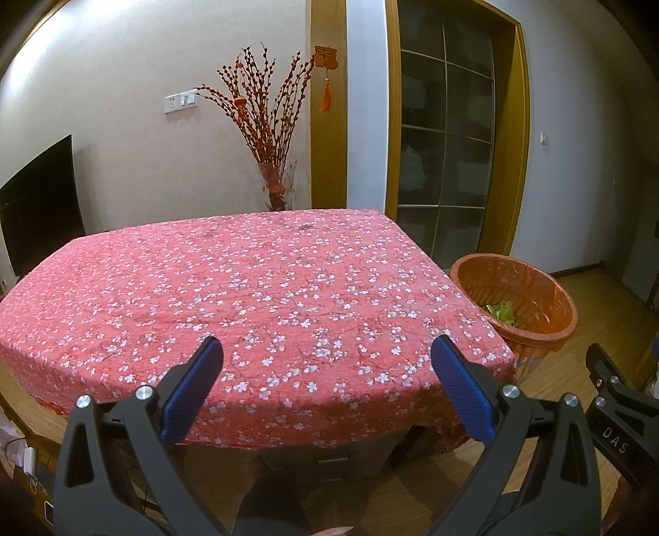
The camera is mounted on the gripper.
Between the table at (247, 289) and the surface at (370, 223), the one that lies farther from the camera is the surface at (370, 223).
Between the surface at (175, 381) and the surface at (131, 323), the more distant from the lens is the surface at (131, 323).
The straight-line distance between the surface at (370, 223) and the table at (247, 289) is 38 centimeters.
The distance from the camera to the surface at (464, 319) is 30 centimeters.
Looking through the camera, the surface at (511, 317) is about 48 centimeters away.
